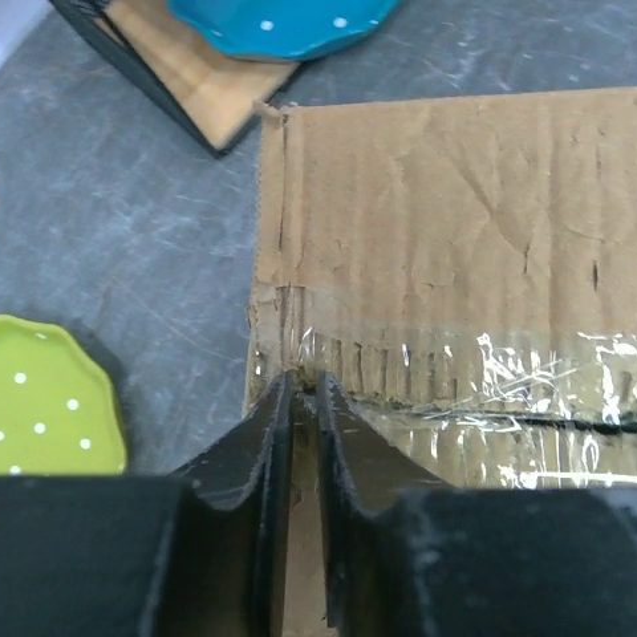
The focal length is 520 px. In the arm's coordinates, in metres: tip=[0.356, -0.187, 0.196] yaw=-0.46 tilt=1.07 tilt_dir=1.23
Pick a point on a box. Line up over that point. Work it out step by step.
Box: at (503, 266)
Spot straight below the gripper: (305, 385)
Gap right in the picture ~ 0.057 m
Gap up in the picture ~ 0.035 m
Picture right, in the arm's axes = (cos(yaw), sin(yaw)) = (cos(-0.46), sin(-0.46)) = (0.896, -0.444)
Picture up, in the arm's axes = (-sin(yaw), cos(yaw)) = (0.444, 0.896)
Move = gap right * picture right + gap up * picture up = 0.057 * (0.896, -0.444) + 0.035 * (0.444, 0.896) = (0.067, 0.006) m
Target = tip + move = (0.356, -0.187) + (0.067, 0.006) = (0.423, -0.181) m
Distance to move = sqrt(0.067**2 + 0.006**2) = 0.067 m
Lined up before the move (within 0.02 m)? 0.067 >= 0.02, so no
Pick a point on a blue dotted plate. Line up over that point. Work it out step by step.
Blue dotted plate: at (255, 29)
Spot straight below the gripper: (305, 385)
Gap right in the picture ~ -0.071 m
Gap up in the picture ~ 0.252 m
Picture right, in the arm's axes = (cos(yaw), sin(yaw)) = (cos(-0.46), sin(-0.46)) = (0.896, -0.444)
Picture up, in the arm's axes = (-sin(yaw), cos(yaw)) = (0.444, 0.896)
Move = gap right * picture right + gap up * picture up = -0.071 * (0.896, -0.444) + 0.252 * (0.444, 0.896) = (0.048, 0.257) m
Target = tip + move = (0.356, -0.187) + (0.048, 0.257) = (0.404, 0.070) m
Distance to move = sqrt(0.048**2 + 0.257**2) = 0.261 m
Lined up before the move (within 0.02 m)? 0.261 >= 0.02, so no
